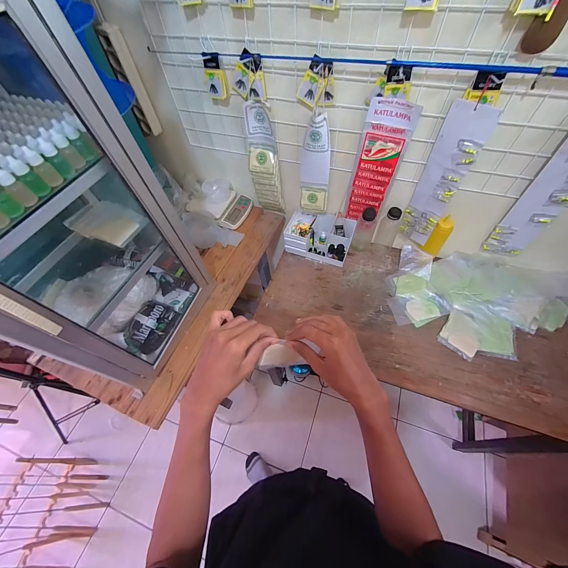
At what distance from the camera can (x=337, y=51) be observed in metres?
0.569

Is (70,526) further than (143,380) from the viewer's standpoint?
Yes

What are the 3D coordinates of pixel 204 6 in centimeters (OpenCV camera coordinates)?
(-17.7, -61.2, 58.3)

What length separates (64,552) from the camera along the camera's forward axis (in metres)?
1.113

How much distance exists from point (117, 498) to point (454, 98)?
76.10 inches

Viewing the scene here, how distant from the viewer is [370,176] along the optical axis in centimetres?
75.0

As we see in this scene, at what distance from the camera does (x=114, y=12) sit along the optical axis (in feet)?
2.126

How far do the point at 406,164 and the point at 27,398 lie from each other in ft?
7.567

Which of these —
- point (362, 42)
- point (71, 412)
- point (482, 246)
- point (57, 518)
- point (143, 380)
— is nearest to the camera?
point (362, 42)

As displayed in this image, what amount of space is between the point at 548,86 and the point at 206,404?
0.829 metres

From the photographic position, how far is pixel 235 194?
1.003 meters

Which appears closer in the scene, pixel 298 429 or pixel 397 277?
pixel 397 277

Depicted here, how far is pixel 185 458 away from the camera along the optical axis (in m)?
0.346

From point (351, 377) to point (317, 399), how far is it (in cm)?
113.3

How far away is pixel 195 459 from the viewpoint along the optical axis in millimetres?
350

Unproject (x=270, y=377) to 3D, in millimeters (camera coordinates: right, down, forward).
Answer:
(-76, 513, 1453)

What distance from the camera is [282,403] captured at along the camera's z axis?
141.2cm

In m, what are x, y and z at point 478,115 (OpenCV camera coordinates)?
(0.408, -0.353, 0.552)

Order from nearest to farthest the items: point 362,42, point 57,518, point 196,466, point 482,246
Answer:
point 196,466 < point 362,42 < point 482,246 < point 57,518

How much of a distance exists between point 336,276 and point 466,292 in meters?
0.413

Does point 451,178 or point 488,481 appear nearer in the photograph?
point 451,178

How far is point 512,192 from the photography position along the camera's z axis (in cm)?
68.6

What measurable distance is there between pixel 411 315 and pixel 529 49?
638 mm
